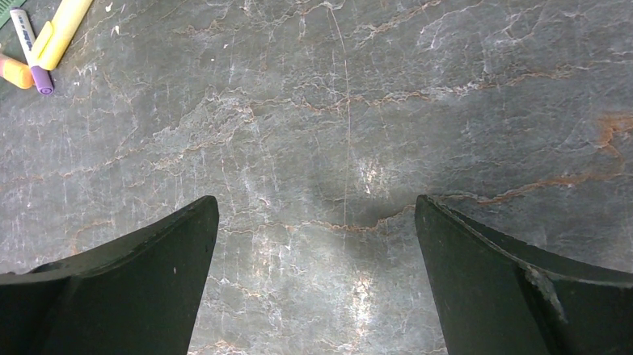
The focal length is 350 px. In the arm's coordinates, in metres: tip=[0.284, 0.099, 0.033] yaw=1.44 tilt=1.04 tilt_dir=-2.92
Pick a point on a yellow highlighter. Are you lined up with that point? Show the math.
Yellow highlighter: pixel (56, 35)
Spot straight below the gripper: (345, 199)
Offset right in the picture ≈ -0.286 m
Offset up in the picture ≈ 0.141 m
Picture right, in the arm's axes = (cos(yaw), sin(yaw)) = (cos(1.44), sin(1.44)) = (0.130, 0.991)
Picture up, in the arm's axes = (-sin(yaw), cos(yaw)) = (-0.991, 0.130)
Move = offset right × picture right + offset up × picture up = -0.286 × (0.130, 0.991) + 0.141 × (-0.991, 0.130) = (-0.177, -0.265) m
Goal = tip + move = (0.284, 0.099) + (-0.177, -0.265) = (0.107, -0.166) m
Length of the move = √((-0.177)² + (-0.265)²) = 0.319 m
Lined up (within 0.02 m)? 0.319 ≥ 0.02, so no
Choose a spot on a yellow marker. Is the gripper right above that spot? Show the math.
Yellow marker: pixel (13, 70)
Spot straight below the gripper: (345, 199)
Offset right in the picture ≈ -0.368 m
Offset up in the picture ≈ 0.122 m
Picture right, in the arm's axes = (cos(yaw), sin(yaw)) = (cos(1.44), sin(1.44)) = (0.130, 0.991)
Picture up, in the arm's axes = (-sin(yaw), cos(yaw)) = (-0.991, 0.130)
Move = offset right × picture right + offset up × picture up = -0.368 × (0.130, 0.991) + 0.122 × (-0.991, 0.130) = (-0.169, -0.349) m
Goal = tip + move = (0.284, 0.099) + (-0.169, -0.349) = (0.115, -0.250) m
Length of the move = √((-0.169)² + (-0.349)²) = 0.388 m
Lined up (within 0.02 m)? 0.388 ≥ 0.02, so no
